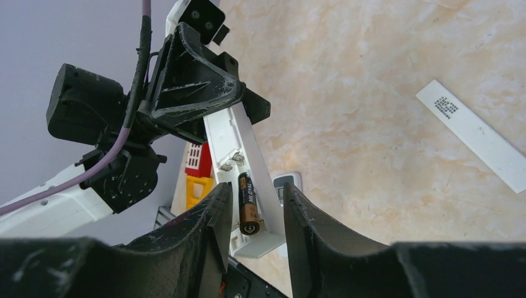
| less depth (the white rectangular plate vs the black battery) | the black battery |
